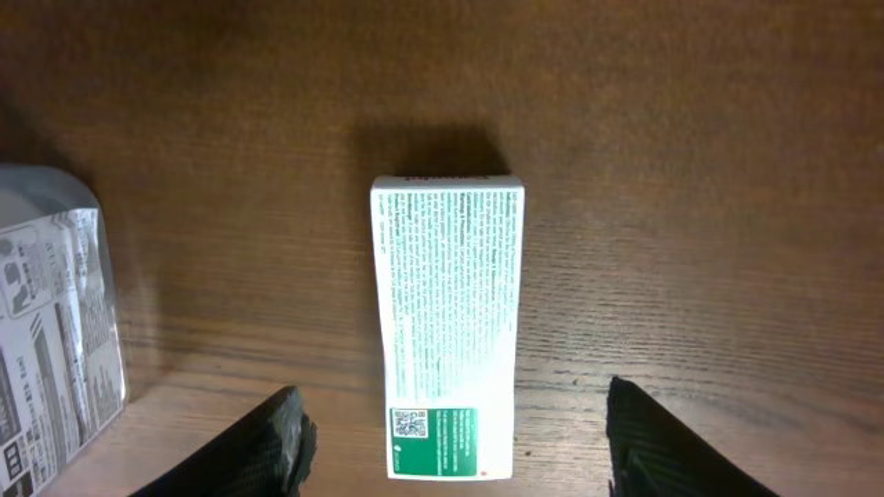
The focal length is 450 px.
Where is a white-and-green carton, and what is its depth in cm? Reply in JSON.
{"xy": [446, 220], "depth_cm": 15.1}
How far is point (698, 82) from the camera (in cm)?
16.1
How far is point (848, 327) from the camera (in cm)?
18.8
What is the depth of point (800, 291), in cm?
18.4
